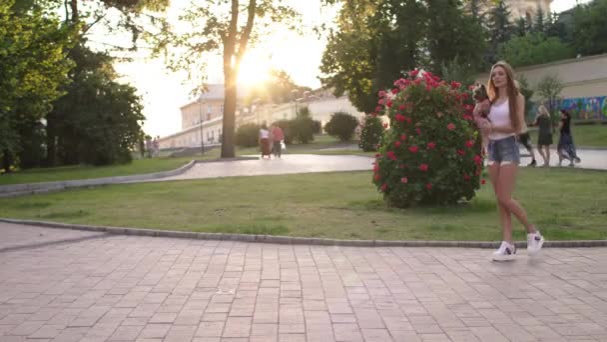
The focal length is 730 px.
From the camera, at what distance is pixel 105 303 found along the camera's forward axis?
6082mm

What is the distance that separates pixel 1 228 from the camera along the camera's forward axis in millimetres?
11688

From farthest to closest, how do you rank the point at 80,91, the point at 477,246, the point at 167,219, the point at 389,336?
the point at 80,91
the point at 167,219
the point at 477,246
the point at 389,336

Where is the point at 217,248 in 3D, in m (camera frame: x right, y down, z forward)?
(-1.05, 0.94, 8.90)

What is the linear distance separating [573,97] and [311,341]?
164 ft

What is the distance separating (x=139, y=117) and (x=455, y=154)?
85.4 ft

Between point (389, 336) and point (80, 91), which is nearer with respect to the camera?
point (389, 336)

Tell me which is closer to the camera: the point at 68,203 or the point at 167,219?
the point at 167,219

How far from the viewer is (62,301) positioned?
6191 millimetres

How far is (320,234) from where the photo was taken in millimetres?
9570

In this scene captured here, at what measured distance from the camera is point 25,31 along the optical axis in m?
20.6

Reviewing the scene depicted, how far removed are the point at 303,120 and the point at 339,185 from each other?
1793 inches

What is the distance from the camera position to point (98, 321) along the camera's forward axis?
5.49 meters

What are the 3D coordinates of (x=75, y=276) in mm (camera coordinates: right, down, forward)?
(-2287, 1056, 7312)

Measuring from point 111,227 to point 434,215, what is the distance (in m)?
4.93

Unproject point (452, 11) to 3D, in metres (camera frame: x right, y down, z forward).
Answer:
(11.02, -11.75, 53.84)

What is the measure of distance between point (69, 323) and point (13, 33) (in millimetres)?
16831

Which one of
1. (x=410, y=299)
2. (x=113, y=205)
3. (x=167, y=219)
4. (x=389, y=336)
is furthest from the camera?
(x=113, y=205)

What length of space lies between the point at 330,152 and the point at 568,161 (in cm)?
1932

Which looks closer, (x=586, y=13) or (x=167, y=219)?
(x=167, y=219)

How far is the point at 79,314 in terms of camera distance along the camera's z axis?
5723 millimetres

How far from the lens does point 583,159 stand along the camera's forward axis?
26.0 m

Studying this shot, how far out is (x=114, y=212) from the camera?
1313 centimetres
